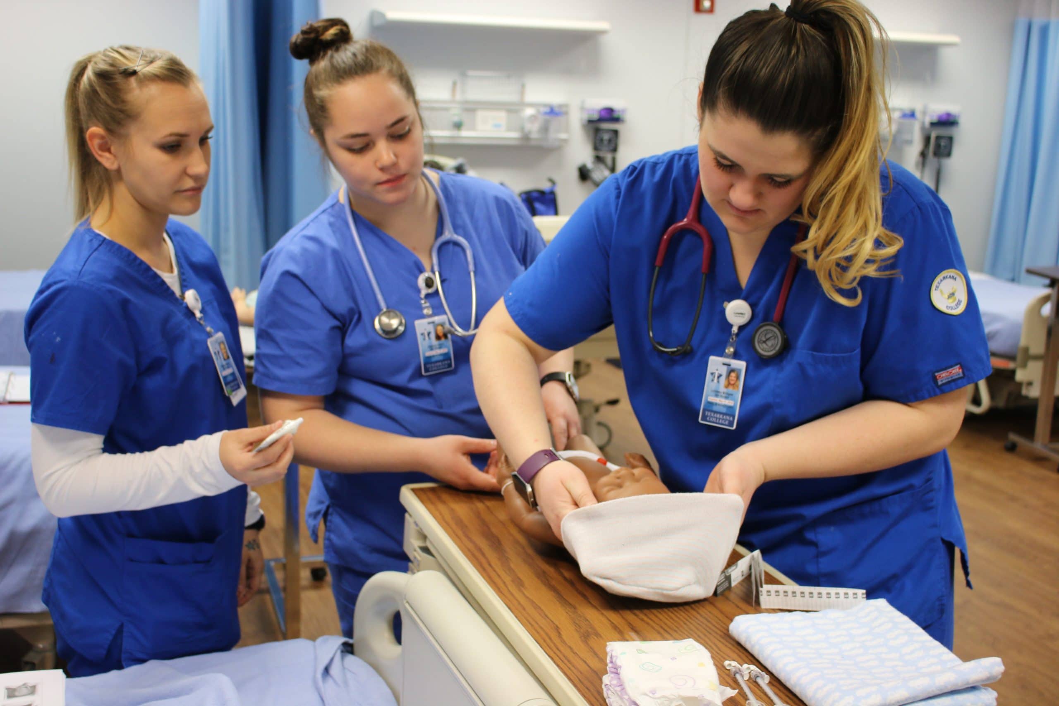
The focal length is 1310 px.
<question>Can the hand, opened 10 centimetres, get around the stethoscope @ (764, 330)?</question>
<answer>no</answer>
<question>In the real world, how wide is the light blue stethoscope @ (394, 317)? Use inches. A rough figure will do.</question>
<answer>~6 inches</answer>
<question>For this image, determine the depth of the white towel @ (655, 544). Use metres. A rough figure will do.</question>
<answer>~1.39 metres</answer>
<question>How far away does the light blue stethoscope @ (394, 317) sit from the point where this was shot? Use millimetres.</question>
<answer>~1900 millimetres</answer>
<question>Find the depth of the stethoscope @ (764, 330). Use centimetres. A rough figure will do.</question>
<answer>~155 centimetres</answer>
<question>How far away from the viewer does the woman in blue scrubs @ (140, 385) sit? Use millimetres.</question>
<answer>~1730 millimetres</answer>
